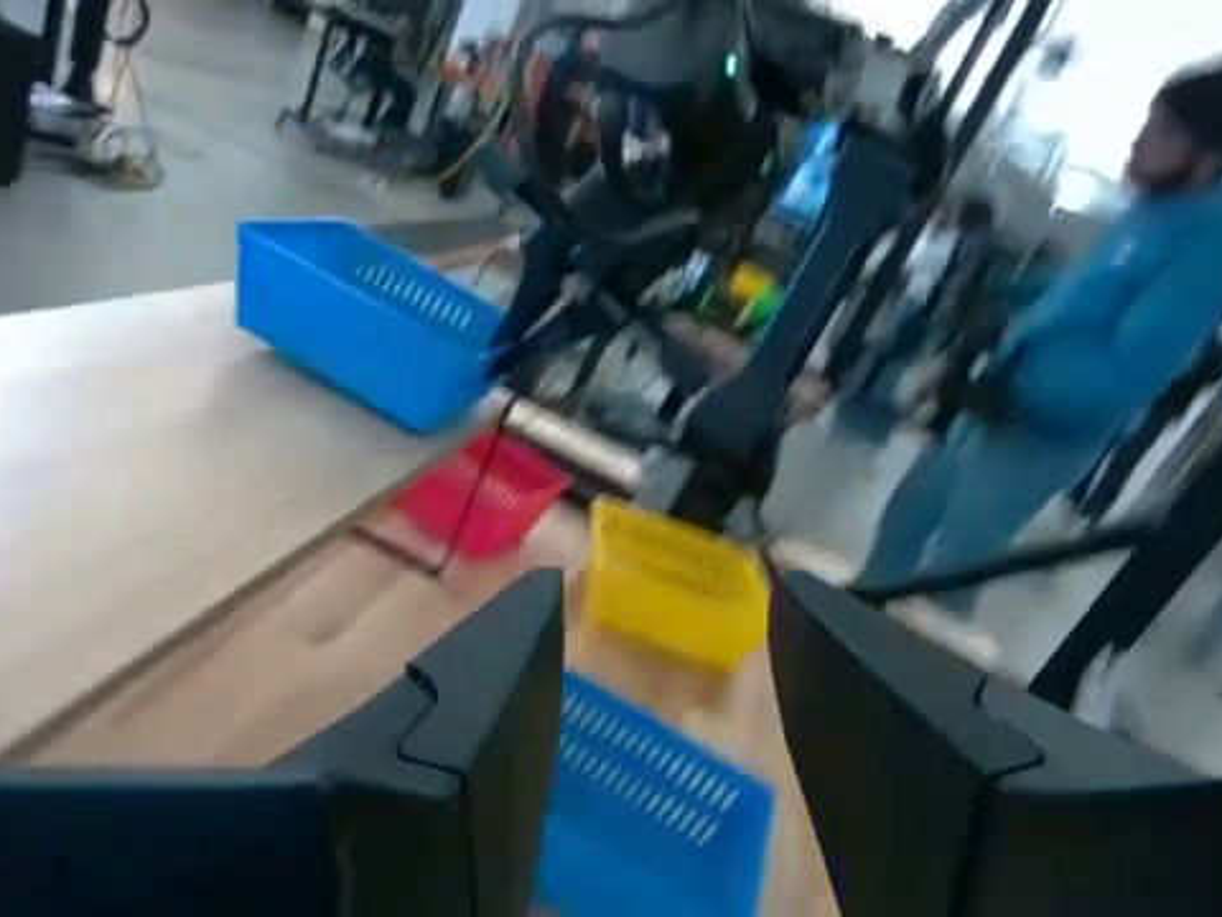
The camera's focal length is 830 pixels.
Operator: Whats the length of the gripped blue basket located at (350, 306)
Measure in millimeters.
Robot: 150
Operator: From the camera's point of view, is the red basket located at (502, 505) or the gripped blue basket located at (350, 306) farther away?
Robot: red basket
Operator: Camera distance of the yellow basket located at (698, 569)? Measure in millimeters.
Robot: 713
